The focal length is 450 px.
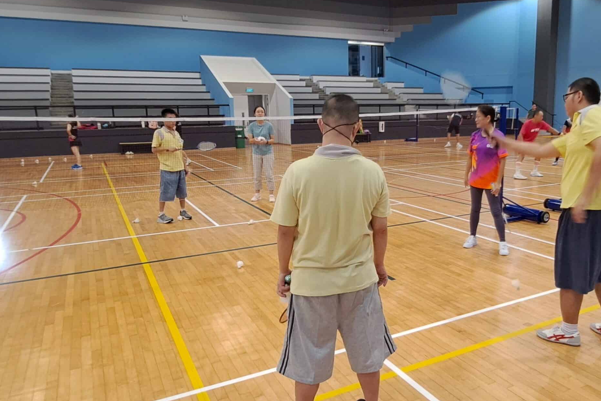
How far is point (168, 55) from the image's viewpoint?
1051 inches

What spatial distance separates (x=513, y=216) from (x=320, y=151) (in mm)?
6899

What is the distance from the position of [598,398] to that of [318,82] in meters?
28.1

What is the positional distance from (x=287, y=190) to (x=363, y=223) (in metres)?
0.44

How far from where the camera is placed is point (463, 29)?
30.4 metres

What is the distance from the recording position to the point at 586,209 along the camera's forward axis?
132 inches

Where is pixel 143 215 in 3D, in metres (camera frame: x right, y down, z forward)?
(-3.24, 0.30, 9.19)

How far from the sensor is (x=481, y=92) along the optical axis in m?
30.4

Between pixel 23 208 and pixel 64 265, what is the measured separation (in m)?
4.57

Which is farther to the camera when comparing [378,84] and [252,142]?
[378,84]

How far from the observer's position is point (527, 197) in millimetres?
10135

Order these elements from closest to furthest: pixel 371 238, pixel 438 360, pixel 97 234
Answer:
1. pixel 371 238
2. pixel 438 360
3. pixel 97 234

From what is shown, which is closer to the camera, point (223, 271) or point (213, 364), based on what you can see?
point (213, 364)

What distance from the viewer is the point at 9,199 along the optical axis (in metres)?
10.8

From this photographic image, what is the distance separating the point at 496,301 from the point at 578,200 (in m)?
1.83

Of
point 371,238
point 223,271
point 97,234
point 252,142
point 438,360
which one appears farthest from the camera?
point 252,142

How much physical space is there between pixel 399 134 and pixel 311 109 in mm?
5653

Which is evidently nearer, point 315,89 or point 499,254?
point 499,254

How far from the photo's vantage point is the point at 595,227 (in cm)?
344

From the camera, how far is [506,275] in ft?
18.2

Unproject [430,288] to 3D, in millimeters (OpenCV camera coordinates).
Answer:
(1515, 1026, 5215)

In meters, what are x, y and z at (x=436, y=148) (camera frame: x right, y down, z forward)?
(6.74, -2.60, 22.15)

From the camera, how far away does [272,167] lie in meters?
10.3
